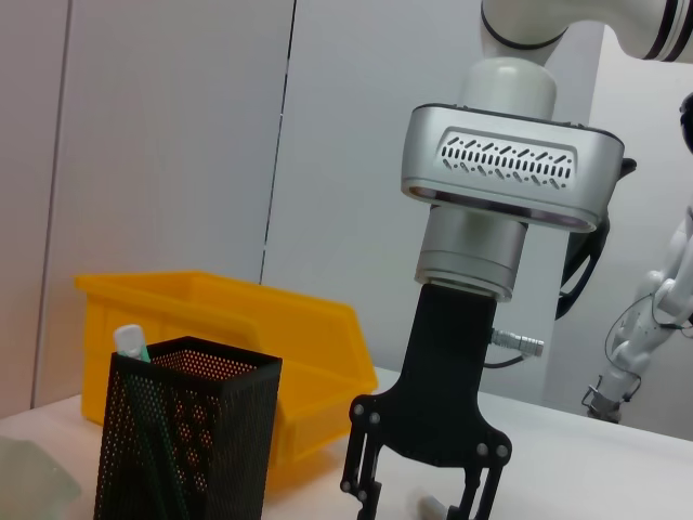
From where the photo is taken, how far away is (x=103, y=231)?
0.608 meters

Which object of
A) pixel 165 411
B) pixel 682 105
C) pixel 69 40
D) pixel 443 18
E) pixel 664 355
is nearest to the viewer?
pixel 165 411

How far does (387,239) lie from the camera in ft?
2.893

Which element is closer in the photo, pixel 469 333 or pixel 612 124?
pixel 469 333

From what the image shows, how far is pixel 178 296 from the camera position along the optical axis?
627 millimetres

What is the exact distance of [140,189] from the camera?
64.7 centimetres

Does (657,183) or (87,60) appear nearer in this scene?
(87,60)

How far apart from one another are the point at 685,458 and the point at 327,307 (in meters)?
0.396

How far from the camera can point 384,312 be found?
0.888 m

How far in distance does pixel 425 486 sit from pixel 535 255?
41.8 cm

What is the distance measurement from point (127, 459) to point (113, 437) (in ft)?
0.049

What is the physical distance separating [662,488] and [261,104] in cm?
61.7

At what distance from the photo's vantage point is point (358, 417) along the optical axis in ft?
1.230

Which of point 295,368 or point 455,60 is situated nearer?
point 295,368

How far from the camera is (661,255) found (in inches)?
91.23

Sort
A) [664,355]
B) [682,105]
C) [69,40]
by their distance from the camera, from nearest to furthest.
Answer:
[69,40] → [682,105] → [664,355]

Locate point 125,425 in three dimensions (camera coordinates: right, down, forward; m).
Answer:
(-0.117, 0.089, 0.362)

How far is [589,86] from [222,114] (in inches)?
17.53

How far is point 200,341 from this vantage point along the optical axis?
426 mm

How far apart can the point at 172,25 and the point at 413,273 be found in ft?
1.387

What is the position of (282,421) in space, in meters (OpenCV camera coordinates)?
(-0.037, 0.105, 0.434)

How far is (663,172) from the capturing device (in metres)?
2.285

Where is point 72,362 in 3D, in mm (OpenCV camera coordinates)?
(-240, 90, 598)
